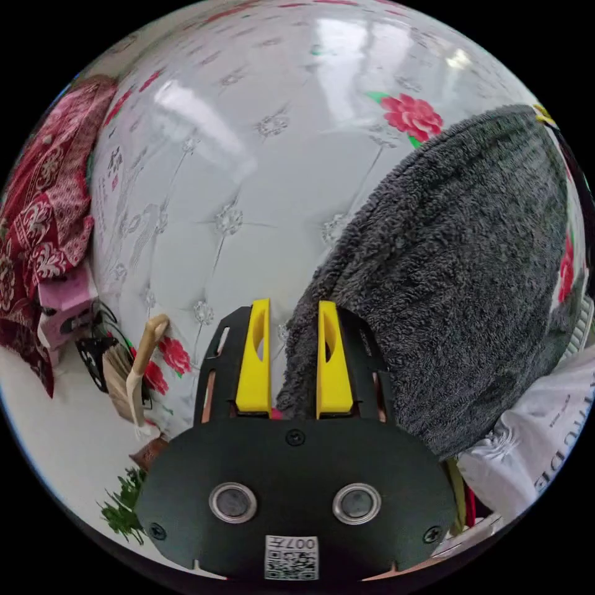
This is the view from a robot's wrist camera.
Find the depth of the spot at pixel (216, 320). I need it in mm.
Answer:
~220 mm.
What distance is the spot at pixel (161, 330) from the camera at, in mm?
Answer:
~230 mm.
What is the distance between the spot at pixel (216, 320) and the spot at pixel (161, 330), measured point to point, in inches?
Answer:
~4.6 in.
